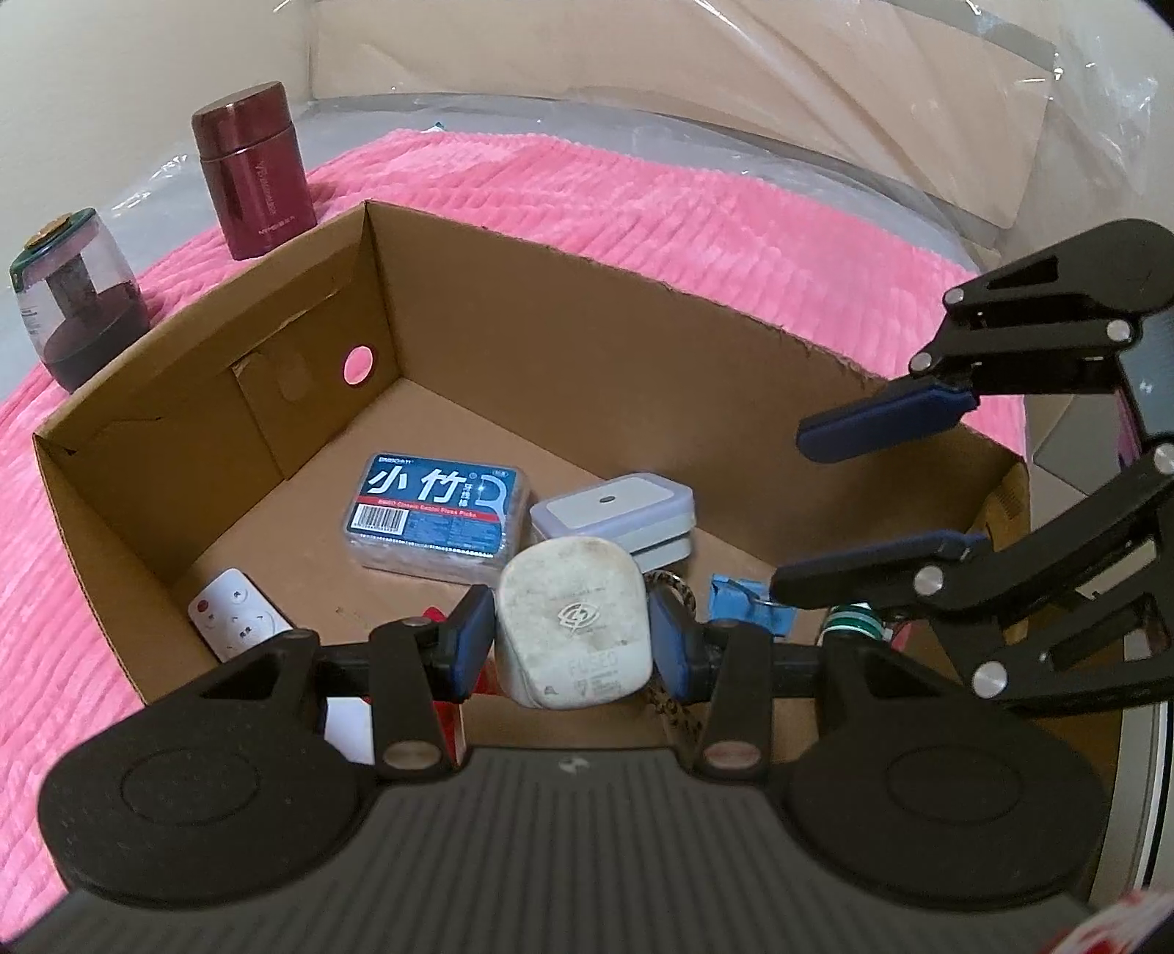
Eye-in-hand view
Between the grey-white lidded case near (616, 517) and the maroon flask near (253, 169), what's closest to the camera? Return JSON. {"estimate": "grey-white lidded case"}
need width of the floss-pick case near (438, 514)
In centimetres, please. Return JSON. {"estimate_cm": 5.8}
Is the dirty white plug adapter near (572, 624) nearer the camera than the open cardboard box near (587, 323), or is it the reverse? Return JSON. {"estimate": "dirty white plug adapter"}
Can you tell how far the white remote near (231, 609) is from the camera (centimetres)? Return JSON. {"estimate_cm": 22.8}
